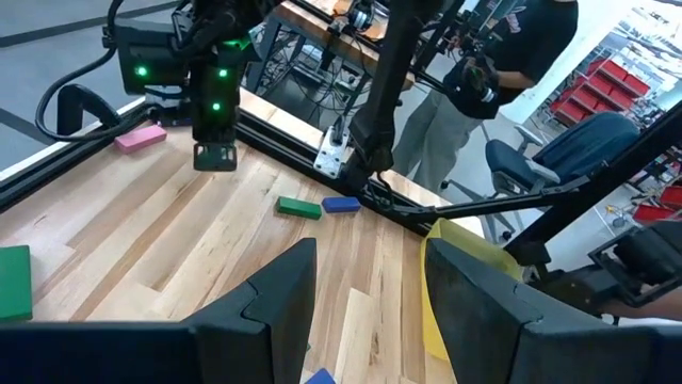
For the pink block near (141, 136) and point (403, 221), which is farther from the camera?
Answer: point (403, 221)
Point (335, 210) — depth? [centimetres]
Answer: 62.2
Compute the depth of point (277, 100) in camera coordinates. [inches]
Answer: 88.6
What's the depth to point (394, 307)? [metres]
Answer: 0.532
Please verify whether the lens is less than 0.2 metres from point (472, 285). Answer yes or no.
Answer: Yes
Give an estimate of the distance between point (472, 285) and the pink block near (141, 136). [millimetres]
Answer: 563
